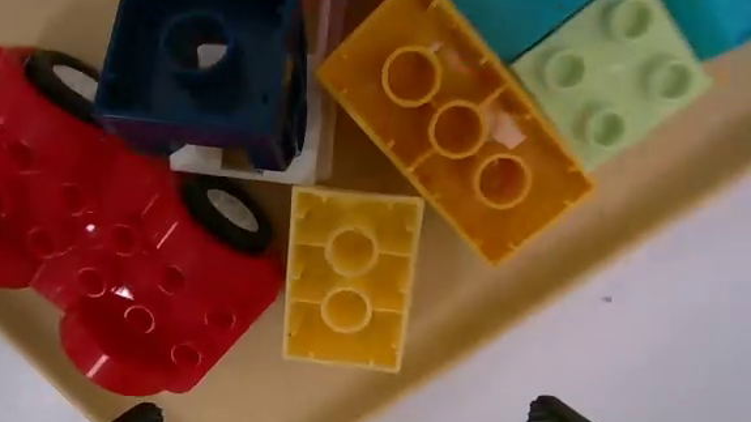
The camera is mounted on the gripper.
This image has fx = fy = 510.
1. How long do you think the small yellow block @ [351, 277] is?
approx. 4.6 cm
2. I want to know how far the pale green block @ [627, 51] is from the small yellow block @ [351, 277].
approx. 8.1 cm
3. Can you estimate how wide the larger orange block @ [463, 97] actually is?
approx. 3.1 cm
4. Jaw opening for the small yellow block @ [351, 277]?
approx. 3.2 cm
5. How much does the larger orange block @ [463, 97] measure along its longest side?
approx. 6.3 cm
